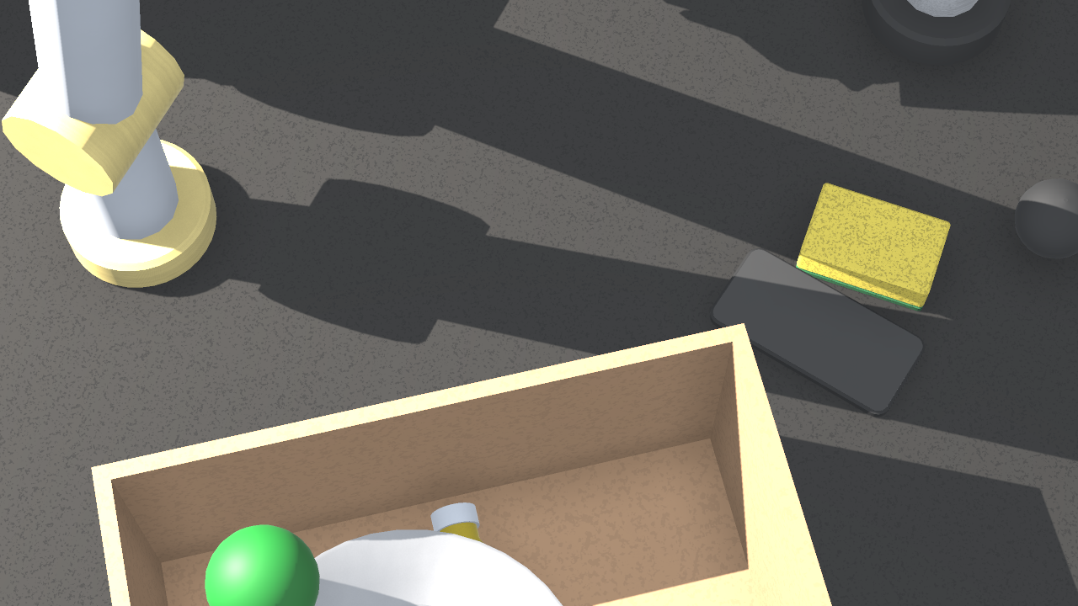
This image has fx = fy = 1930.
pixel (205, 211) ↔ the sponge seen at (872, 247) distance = 0.47m
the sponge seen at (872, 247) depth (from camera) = 1.35m
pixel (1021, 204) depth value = 1.36m
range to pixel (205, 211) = 1.36m
